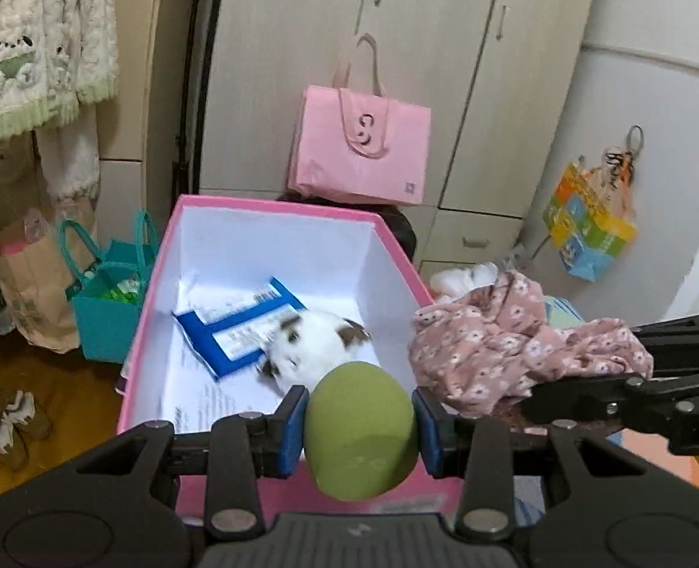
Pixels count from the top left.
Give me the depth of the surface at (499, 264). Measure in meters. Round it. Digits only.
1.43
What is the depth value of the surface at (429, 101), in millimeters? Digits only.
1089
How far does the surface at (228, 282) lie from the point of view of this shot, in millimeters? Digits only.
452
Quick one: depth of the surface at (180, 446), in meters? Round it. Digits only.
0.09
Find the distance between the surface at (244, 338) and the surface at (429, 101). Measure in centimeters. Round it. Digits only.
95
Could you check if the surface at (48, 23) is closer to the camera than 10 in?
no
